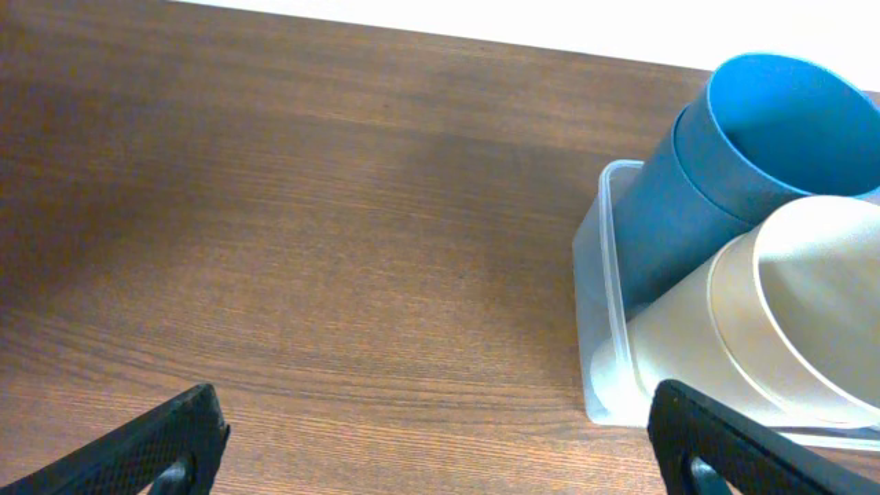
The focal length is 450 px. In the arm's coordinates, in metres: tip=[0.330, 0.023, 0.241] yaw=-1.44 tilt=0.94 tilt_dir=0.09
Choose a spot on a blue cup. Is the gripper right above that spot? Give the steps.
Blue cup: pixel (777, 135)
Going straight down, the gripper lands at: (415, 458)
Error right in the image ≈ 0.207 m
Error up in the image ≈ 0.170 m
Image right, in the arm's axes = (cos(yaw), sin(yaw)) = (cos(-1.44), sin(-1.44)) = (0.130, -0.991)
Image up, in the arm's axes = (-sin(yaw), cos(yaw)) = (0.991, 0.130)
Move = error right × image right + error up × image up = 0.207 × (0.130, -0.991) + 0.170 × (0.991, 0.130) = (0.195, -0.183) m
Goal = tip + move = (0.330, 0.023) + (0.195, -0.183) = (0.525, -0.160) m
Length of the move = √(0.195² + (-0.183)²) = 0.267 m
Lined up (within 0.02 m)? 0.267 ≥ 0.02, so no
